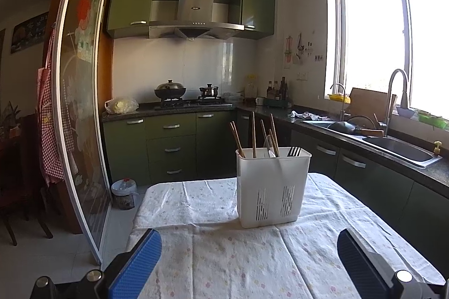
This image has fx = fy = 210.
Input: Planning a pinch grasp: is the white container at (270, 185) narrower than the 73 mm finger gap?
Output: no
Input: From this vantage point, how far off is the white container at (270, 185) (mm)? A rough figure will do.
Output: 418 mm
